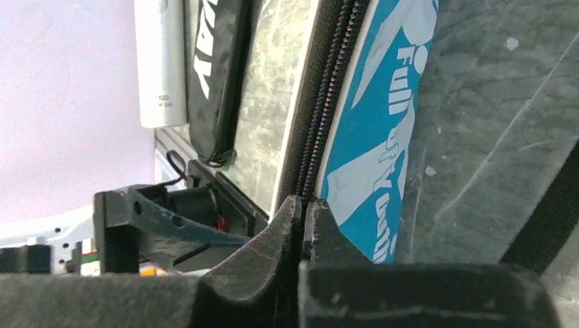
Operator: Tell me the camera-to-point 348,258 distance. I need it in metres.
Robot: Around 0.086 meters.
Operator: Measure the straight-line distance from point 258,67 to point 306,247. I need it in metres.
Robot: Just about 0.376 meters.
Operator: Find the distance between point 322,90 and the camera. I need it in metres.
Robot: Point 322,90 sits about 0.135 meters away.
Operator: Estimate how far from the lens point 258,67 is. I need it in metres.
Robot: Looks like 0.449 meters.
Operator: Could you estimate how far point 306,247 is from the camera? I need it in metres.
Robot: I'd estimate 0.097 meters.
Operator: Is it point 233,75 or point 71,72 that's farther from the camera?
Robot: Probably point 71,72.
